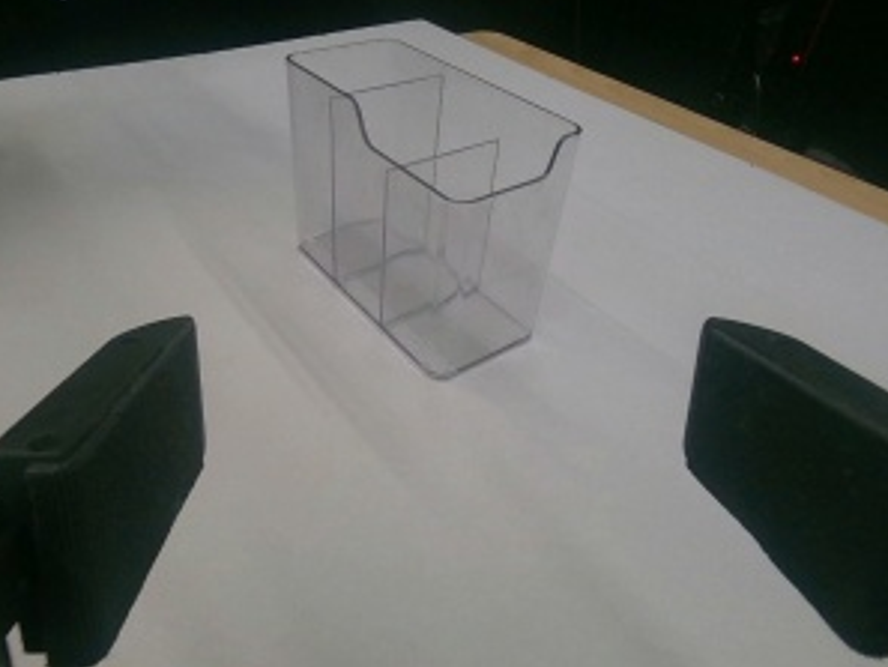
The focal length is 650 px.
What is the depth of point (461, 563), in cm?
21.1
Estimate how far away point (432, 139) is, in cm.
31.1
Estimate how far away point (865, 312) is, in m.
0.331
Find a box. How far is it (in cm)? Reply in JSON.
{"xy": [438, 270], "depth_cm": 24.4}
